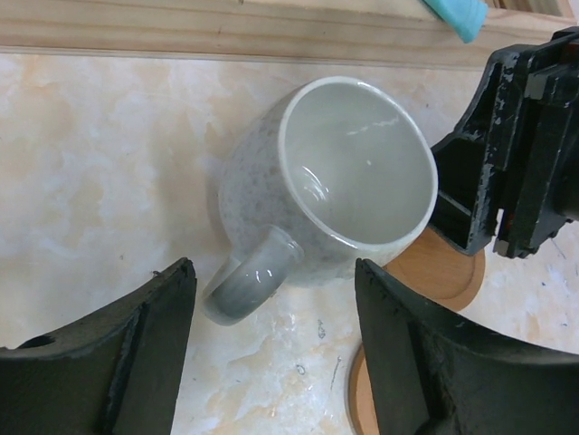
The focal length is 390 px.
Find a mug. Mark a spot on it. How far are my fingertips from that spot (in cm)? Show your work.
Where the fingertips would meet: pixel (274, 268), depth ≈ 14.9 cm
Mug: pixel (330, 183), depth ≈ 21.3 cm
Forward = object depth − fingertip depth = 21.3 − 14.9 = 6.4 cm
Right of the fingertips ≈ 3.1 cm
Down from the fingertips ≈ -3.8 cm
Distance = √(forward² + right² + down²) = √(6.4² + 3.1² + (-3.8)²) = 8.1 cm
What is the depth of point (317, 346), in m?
0.226
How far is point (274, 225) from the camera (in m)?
0.157
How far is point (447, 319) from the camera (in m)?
0.090
